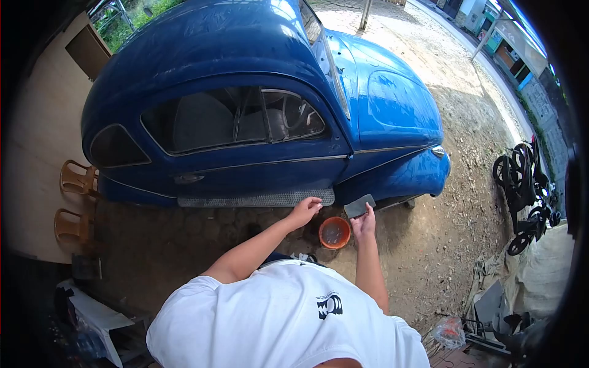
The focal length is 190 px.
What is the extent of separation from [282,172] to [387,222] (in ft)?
3.488

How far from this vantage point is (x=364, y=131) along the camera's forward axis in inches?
31.58

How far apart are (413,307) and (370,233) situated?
155.1 centimetres

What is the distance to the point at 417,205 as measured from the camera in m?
1.572

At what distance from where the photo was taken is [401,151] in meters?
0.946

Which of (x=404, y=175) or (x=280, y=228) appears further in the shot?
(x=404, y=175)

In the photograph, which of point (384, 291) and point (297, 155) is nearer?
point (384, 291)

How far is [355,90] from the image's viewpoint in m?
0.808

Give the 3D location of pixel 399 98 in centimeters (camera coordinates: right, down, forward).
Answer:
(60.8, -52.8, 85.2)

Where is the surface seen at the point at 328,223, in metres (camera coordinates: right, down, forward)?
(0.269, 0.244, 1.409)

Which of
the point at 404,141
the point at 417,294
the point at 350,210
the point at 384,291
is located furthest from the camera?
the point at 417,294

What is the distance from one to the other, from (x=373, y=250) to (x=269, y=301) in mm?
421

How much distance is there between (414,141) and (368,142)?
13.79 inches

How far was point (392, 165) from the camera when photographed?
1011 millimetres

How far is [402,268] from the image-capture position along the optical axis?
1416 mm

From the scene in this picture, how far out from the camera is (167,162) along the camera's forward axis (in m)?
0.764

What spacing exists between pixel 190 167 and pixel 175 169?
83mm

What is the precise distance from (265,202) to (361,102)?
0.971 meters

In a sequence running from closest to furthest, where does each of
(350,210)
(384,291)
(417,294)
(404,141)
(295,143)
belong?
(384,291)
(350,210)
(295,143)
(404,141)
(417,294)

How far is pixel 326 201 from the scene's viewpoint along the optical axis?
1.411 metres

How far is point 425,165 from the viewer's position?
0.951m

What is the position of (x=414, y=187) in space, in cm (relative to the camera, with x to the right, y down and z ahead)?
(77.6, -2.5, 101.8)
